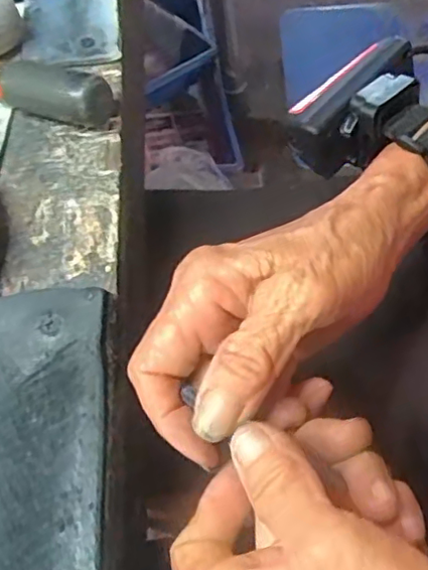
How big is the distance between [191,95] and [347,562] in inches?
39.21

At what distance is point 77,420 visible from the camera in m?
0.217

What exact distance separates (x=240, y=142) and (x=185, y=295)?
88.1cm

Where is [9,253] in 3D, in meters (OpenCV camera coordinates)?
(-0.086, -0.014, 0.271)

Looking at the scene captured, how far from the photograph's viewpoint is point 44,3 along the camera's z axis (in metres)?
0.341

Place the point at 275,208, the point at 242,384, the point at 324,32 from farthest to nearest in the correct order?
the point at 324,32 → the point at 275,208 → the point at 242,384

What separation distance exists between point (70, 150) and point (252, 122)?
82.2cm

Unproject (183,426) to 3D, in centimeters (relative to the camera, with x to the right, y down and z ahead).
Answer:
(-0.9, 4.8, 20.6)

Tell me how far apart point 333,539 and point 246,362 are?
0.217 feet

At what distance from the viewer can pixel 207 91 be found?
3.477 ft

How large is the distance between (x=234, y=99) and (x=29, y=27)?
30.81 inches

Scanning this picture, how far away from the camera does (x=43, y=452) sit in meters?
0.214

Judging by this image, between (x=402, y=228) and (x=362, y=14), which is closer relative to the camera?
(x=402, y=228)

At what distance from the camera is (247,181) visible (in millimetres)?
1033

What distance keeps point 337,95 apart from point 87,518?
19.7 cm

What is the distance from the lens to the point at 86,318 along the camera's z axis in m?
0.235

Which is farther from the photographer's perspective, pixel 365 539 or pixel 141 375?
pixel 141 375

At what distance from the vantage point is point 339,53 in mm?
1061

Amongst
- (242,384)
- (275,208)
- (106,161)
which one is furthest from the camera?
(275,208)

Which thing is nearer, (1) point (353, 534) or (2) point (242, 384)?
(1) point (353, 534)

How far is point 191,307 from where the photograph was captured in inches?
8.31

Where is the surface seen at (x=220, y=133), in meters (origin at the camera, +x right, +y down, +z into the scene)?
(0.016, -0.271, 1.049)

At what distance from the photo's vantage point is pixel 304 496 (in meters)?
0.164
